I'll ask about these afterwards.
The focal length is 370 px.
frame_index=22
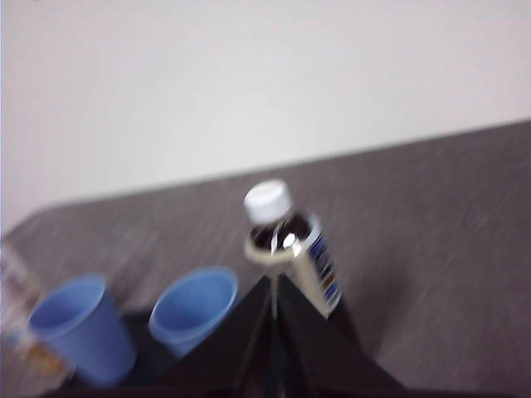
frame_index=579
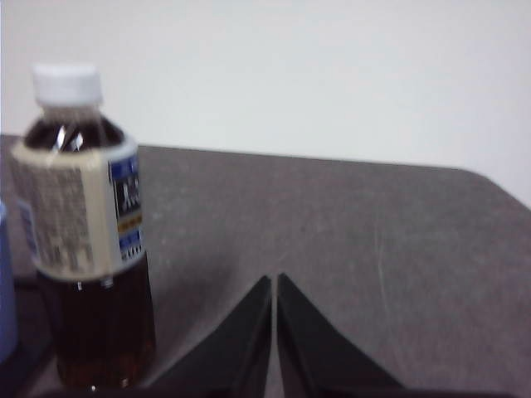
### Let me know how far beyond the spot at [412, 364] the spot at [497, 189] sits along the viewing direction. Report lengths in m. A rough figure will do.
Around 0.36 meters deeper.

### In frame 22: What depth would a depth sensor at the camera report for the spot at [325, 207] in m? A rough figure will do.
The depth is 0.62 meters.

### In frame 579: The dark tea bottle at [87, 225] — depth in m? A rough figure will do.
About 0.19 meters from the camera.

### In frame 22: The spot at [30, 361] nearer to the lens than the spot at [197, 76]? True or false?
true

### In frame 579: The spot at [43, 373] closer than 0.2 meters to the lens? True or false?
false

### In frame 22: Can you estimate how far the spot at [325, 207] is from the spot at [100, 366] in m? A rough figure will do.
My estimate is 0.38 meters.

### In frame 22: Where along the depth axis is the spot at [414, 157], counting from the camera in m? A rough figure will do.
I'd say 0.68 meters.

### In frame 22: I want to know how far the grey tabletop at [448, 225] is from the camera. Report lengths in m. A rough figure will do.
Roughly 0.49 meters.

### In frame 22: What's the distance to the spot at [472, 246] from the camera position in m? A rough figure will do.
Estimated at 0.45 meters.

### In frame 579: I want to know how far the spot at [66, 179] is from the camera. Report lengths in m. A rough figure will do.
I'd estimate 0.18 meters.

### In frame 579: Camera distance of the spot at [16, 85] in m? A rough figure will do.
It's 0.67 meters away.

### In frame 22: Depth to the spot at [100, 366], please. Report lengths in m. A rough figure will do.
That's 0.40 meters.

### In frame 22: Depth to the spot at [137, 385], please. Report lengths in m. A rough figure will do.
The camera is 0.41 meters from the spot at [137, 385].

